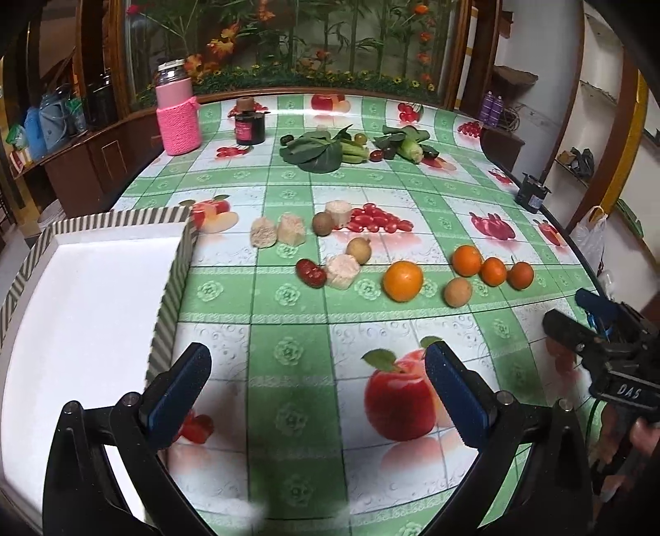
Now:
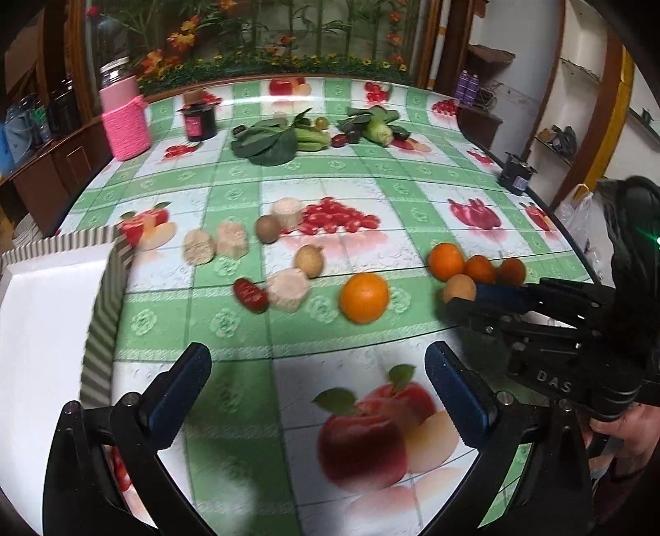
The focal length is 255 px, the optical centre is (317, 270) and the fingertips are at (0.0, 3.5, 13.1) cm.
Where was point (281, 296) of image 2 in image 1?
[338, 274]
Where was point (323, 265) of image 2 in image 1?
[370, 254]
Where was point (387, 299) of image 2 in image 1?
[421, 285]
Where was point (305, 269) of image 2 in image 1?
[357, 256]
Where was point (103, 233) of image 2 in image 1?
[172, 213]
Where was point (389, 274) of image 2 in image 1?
[420, 267]
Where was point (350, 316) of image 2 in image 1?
[391, 295]
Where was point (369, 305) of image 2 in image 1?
[407, 285]
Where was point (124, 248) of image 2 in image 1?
[192, 228]
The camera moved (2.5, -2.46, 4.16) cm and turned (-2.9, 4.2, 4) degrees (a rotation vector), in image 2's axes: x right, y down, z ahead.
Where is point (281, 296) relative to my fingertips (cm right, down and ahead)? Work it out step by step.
Match in image 1: (338, 274)
Lens distortion: small
Corrected for the turn = (338, 274) rotated by (2.9, -4.2, -4) degrees = (319, 260)
Disparity in x = 319 - 281 = 38 px
Pixels from centre = 319 - 317 = 2 px
Depth = (focal length × move right - pixels from centre × move ahead) / disparity = (255 × 2.5 - 2 × 4.16) / 38 = (637.5 - 8.32) / 38 = 629.18 / 38 = 16.6 cm
Right of the camera = (x - centre x) × depth / focal length = (281 - 317) × 16.6 / 255 = -2.3 cm
Down from the camera = (y - centre y) × depth / focal length = (296 - 270) × 16.6 / 255 = 1.7 cm
From the fingertips = (right, down, depth) - fingertips = (-2.3, 1.7, 16.6) - (0.0, 3.5, 13.1) = (-2.3, -1.8, 3.5) cm
If I closed now, would that point be between the fingertips? no
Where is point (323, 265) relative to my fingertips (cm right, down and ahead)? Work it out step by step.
Match in image 1: (370, 254)
Lens distortion: small
Corrected for the turn = (370, 254) rotated by (2.9, -4.2, -4) degrees = (349, 238)
Disparity in y = 238 - 265 = -27 px
Pixels from centre = 238 - 270 = -32 px
Depth = (focal length × move down - pixels from centre × move ahead) / disparity = (255 × (-2.46) - (-32) × 4.16) / (-27) = (-627.3 - (-133.12)) / (-27) = -494.18 / (-27) = 18.3 cm
Right of the camera = (x - centre x) × depth / focal length = (323 - 317) × 18.3 / 255 = 0.4 cm
Down from the camera = (y - centre y) × depth / focal length = (265 - 270) × 18.3 / 255 = -0.4 cm
From the fingertips = (right, down, depth) - fingertips = (0.4, -0.4, 18.3) - (0.0, 3.5, 13.1) = (0.4, -3.9, 5.2) cm
If I closed now, would that point be between the fingertips? no
